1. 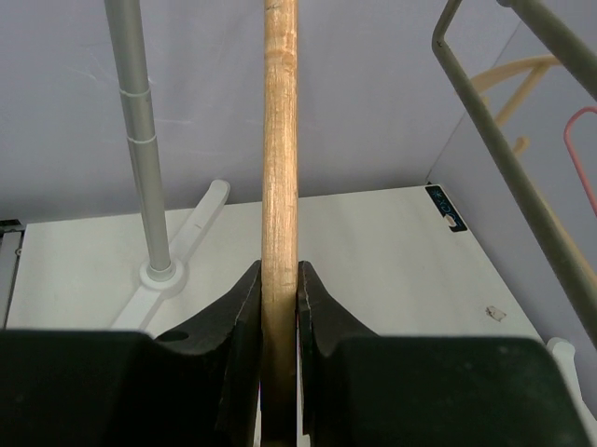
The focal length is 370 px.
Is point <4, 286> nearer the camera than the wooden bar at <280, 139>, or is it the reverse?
wooden bar at <280, 139>
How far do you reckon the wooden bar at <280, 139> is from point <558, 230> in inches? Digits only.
6.0
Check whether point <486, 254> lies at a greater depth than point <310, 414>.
yes
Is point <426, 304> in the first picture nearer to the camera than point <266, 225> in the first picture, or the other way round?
point <266, 225> in the first picture
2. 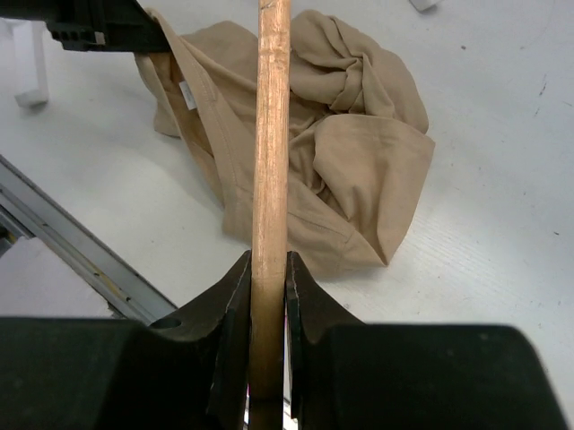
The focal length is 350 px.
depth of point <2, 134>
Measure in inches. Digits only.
19.0
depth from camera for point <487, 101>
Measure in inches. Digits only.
17.0
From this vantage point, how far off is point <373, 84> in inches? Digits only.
13.9
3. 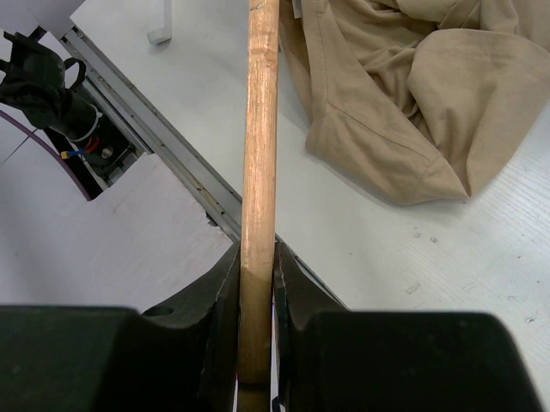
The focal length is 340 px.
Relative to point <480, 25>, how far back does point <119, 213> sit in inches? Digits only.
6.1
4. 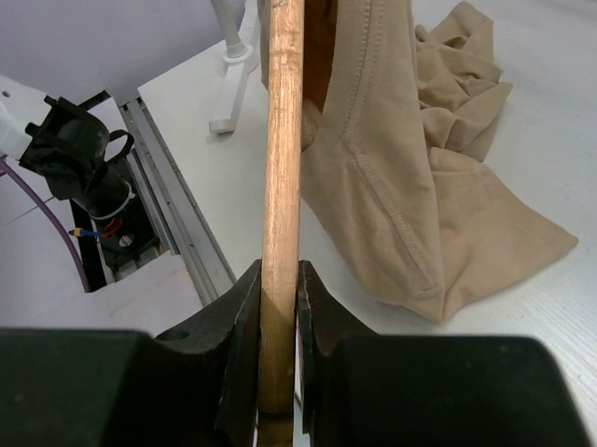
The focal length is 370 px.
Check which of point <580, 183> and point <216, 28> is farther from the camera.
point <216, 28>
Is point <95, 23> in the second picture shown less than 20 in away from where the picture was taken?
yes
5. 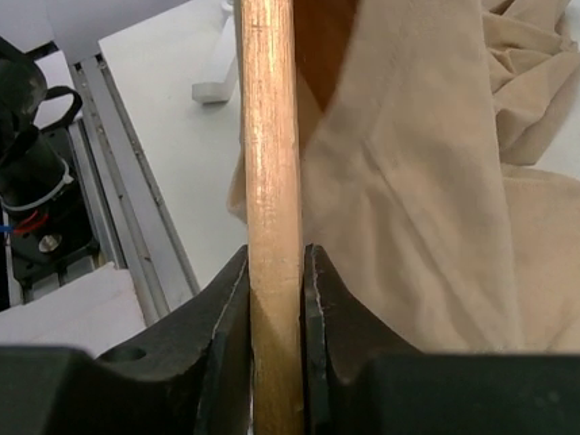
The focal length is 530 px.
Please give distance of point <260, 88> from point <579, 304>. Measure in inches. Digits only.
10.7
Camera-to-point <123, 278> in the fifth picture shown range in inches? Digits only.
16.0
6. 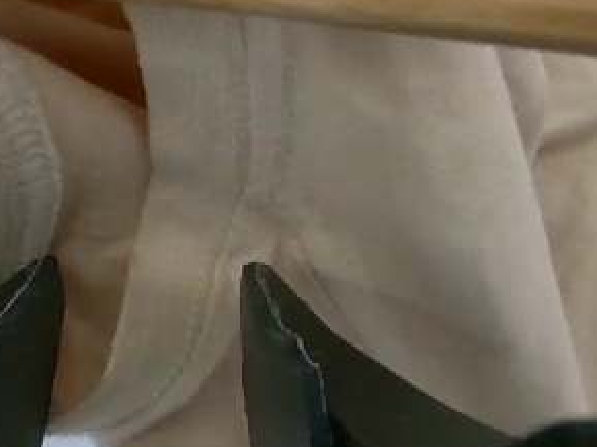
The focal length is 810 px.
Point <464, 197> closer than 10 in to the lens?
yes
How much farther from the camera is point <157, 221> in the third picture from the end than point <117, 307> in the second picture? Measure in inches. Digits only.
3.6
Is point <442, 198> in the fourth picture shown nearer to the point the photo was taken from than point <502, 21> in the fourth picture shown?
yes
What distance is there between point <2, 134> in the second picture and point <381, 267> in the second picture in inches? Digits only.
21.1
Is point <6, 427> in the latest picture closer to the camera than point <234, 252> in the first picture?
yes
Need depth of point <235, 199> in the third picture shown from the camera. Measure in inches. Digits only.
16.3
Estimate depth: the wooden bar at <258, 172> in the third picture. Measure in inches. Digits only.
4.4
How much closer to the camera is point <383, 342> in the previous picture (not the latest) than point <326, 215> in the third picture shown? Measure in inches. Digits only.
11.3
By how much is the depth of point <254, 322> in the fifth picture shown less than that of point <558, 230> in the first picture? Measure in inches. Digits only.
2.7
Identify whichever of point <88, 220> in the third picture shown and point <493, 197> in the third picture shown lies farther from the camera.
point <88, 220> in the third picture shown
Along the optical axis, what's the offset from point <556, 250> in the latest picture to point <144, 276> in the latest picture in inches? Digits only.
-3.3
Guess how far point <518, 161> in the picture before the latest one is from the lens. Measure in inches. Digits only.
15.2
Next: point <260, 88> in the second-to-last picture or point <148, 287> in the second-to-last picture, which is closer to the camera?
point <260, 88> in the second-to-last picture
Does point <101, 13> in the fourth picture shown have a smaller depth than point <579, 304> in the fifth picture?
no
